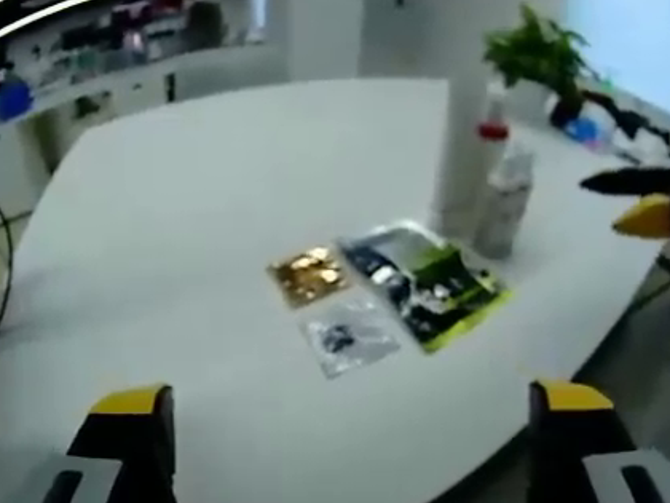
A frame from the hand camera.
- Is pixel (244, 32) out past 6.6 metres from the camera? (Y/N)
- N
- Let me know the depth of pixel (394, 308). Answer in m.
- 0.293 metres
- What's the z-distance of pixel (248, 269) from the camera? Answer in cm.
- 33.4 centimetres
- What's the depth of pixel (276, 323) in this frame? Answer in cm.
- 28.1 centimetres
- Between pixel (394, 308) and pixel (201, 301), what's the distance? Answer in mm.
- 177 millimetres
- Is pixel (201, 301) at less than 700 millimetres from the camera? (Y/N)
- Y
